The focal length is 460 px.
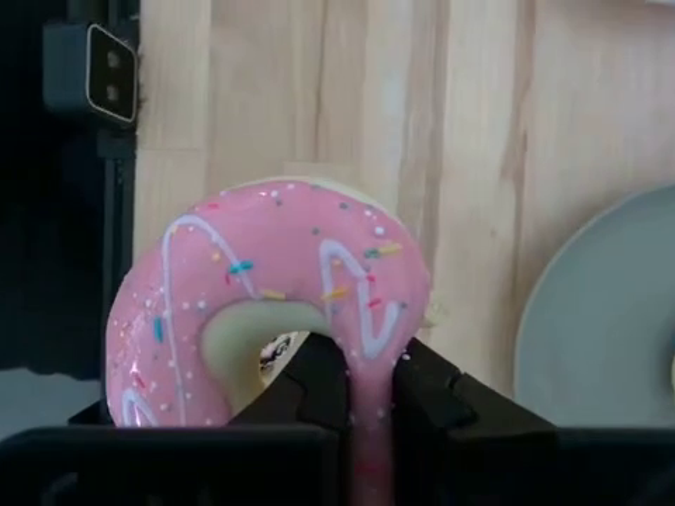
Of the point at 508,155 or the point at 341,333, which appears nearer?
the point at 341,333

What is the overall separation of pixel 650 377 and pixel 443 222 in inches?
5.47

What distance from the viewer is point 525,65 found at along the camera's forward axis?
0.250 meters

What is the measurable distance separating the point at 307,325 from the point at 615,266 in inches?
8.82

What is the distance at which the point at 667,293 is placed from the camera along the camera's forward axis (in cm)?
25.2

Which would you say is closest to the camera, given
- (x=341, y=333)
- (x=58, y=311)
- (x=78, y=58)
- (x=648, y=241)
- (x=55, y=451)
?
(x=55, y=451)

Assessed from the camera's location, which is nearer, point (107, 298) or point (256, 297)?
point (256, 297)

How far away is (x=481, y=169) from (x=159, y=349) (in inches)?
8.30

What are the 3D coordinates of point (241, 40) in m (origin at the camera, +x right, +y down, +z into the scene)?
(-0.055, -0.121, 0.255)

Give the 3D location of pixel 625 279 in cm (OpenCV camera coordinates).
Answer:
(15.4, 1.4, 25.2)

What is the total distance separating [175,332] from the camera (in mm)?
90

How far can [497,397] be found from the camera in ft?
0.223

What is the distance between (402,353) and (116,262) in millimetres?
236

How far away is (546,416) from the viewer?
0.254 m

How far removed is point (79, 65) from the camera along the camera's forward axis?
0.210 meters

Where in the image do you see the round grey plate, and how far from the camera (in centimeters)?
(591, 301), 25.3 centimeters

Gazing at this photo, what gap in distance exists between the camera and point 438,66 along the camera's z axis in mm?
252

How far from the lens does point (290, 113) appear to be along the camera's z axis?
0.257 metres
